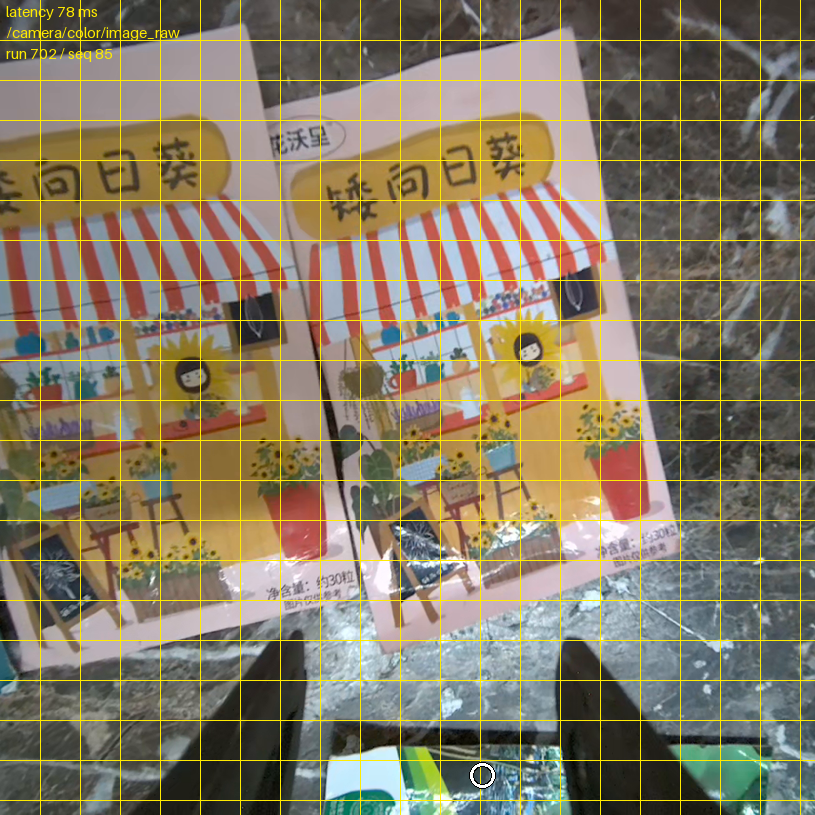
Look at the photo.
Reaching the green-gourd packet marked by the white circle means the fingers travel 0.021 metres right, 0.100 metres down and 0.030 metres forward.
